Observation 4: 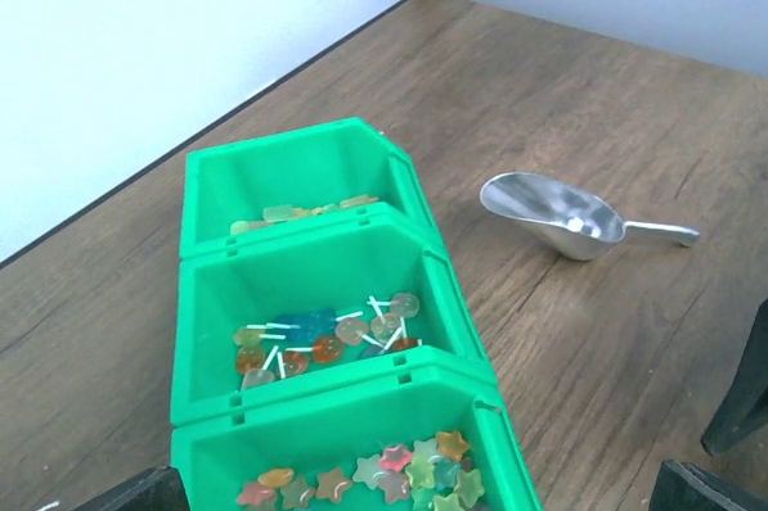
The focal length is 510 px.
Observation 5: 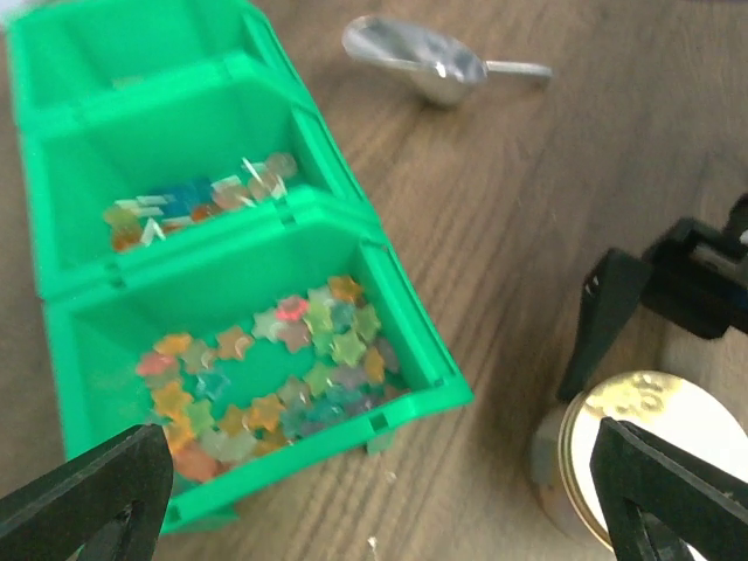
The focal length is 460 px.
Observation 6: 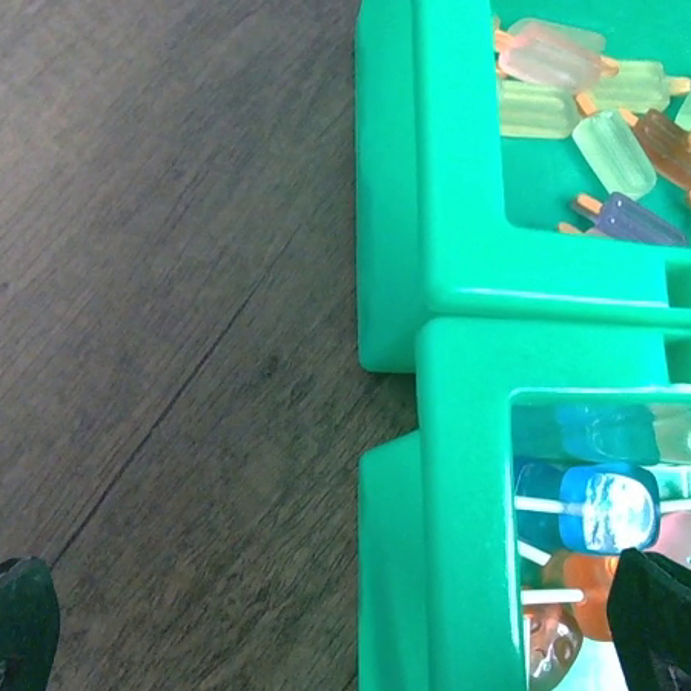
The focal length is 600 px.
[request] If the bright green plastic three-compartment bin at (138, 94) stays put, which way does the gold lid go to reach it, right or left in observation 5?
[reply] left
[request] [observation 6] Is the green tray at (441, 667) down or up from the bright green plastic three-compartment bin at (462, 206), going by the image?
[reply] down
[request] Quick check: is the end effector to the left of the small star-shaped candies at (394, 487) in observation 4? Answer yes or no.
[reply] No
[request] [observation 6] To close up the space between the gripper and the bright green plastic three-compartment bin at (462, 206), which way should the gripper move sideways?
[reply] right
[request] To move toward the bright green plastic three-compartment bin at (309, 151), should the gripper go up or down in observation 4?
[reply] up
